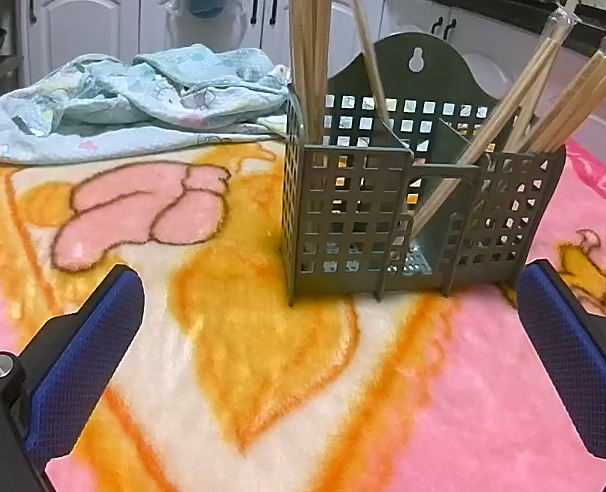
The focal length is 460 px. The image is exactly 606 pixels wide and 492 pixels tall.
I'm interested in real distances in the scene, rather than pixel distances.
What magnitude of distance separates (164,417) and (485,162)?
0.226 meters

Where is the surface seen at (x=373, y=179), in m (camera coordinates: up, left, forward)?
(0.037, -0.039, 0.251)

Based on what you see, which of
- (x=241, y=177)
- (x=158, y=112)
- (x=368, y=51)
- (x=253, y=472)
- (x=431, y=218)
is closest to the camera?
(x=253, y=472)

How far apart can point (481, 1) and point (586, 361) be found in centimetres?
102.8

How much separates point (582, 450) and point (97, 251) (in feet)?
1.093

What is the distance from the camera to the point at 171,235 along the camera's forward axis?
1.103 feet

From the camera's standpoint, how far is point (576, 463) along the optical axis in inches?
7.70

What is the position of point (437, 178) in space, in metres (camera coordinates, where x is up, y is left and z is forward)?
(0.040, -0.084, 0.275)

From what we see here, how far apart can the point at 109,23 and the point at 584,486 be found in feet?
5.085

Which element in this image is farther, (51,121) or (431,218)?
(51,121)

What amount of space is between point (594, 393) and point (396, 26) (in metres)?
1.466

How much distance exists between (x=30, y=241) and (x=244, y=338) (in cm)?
18.1

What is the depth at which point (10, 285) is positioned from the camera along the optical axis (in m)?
0.265

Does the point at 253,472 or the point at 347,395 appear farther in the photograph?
the point at 347,395

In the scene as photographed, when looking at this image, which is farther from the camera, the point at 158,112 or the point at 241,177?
the point at 158,112

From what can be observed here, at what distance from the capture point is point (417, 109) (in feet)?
1.001

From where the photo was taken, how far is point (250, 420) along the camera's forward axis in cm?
21.9

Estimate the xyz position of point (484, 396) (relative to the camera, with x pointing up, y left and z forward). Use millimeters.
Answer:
(-90, -100, 238)

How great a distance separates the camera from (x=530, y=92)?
23.2 centimetres

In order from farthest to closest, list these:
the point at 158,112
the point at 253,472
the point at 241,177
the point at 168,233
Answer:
the point at 158,112, the point at 241,177, the point at 168,233, the point at 253,472

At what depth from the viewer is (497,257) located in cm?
30.8

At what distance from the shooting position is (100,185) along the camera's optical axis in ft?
1.244

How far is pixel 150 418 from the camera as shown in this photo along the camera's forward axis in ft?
0.693
